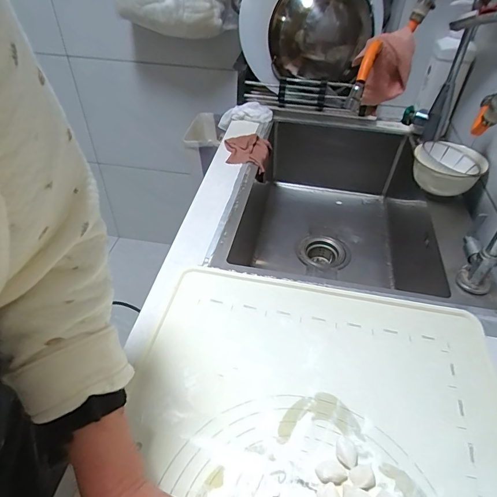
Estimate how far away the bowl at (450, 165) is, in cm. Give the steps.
Edges: (412, 168), (488, 168)
Real size ≈ 15.2 cm
Apparent size = 488 - 412 = 76 px
Focal length ≈ 370 px
Distance from the camera = focal length · real size / apparent size = 370 · 15.2 / 76 = 74.0 cm
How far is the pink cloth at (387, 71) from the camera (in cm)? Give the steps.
Edges: (382, 33), (382, 103)
Real size ≈ 12.7 cm
Apparent size = 103 - 33 = 70 px
Distance from the camera = focal length · real size / apparent size = 370 · 12.7 / 70 = 67.1 cm
